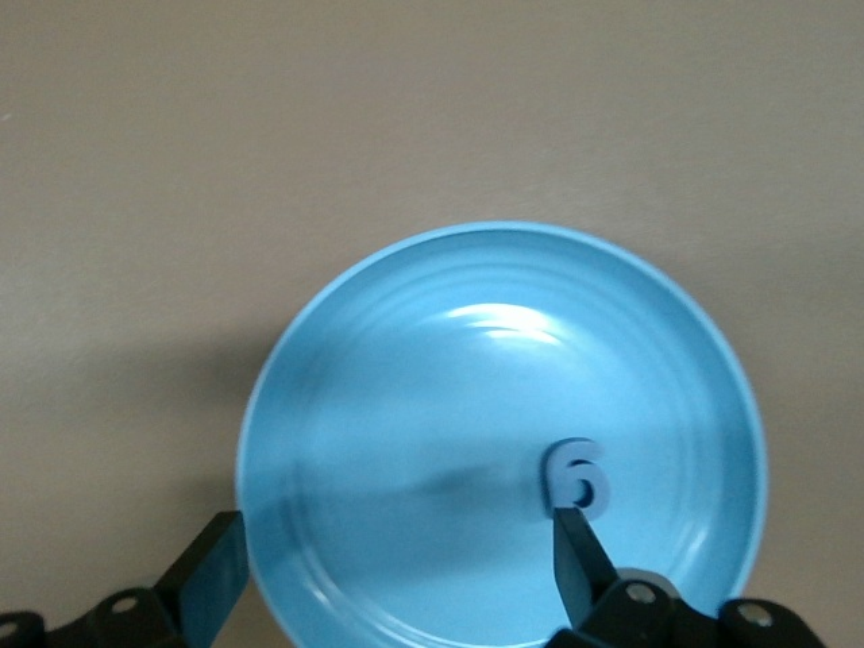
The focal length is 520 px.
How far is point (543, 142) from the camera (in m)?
0.21
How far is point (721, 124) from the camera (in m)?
0.21
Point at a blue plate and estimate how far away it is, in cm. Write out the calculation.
Position in the image: (407, 378)
Endpoints: (240, 435), (762, 435)
Size in pixels = 762 - 240 = 522 px
Real size ≈ 19.2 cm
Distance = focal length · real size / size in pixels = 520 · 19.2 / 522 = 19.1 cm
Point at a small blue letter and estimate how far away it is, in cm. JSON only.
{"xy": [577, 475], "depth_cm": 20.7}
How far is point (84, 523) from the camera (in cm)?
21.8
